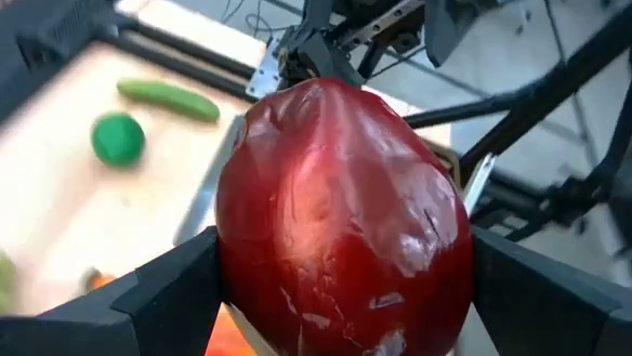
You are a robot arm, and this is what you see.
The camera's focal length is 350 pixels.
Quick one: the surface at (4,308) or the surface at (144,162), which is farther out from the camera?
=> surface at (144,162)
Where along the depth axis is the surface at (622,258), counting from the camera, in meters? Just the number.
=> 2.000
How far back is the surface at (553,150) relative to the surface at (266,244), as seen by the camera, in meters? Just the number.
=> 2.349
How far does the surface at (596,247) sit from the surface at (553,150), in meters? Just the number.
=> 0.718
If I'm looking through this camera, how far away is the surface at (596,247), in meters? Just the number.
=> 2.023
What's the camera's distance to the surface at (22,44), in meters? Just the number.
=> 0.558
Can you measure the surface at (4,308) to the surface at (622,258), in meters? Just the number.
=> 2.679
Any idea how far the surface at (266,244) is from the surface at (144,162), in meters? Just the number.
=> 0.515
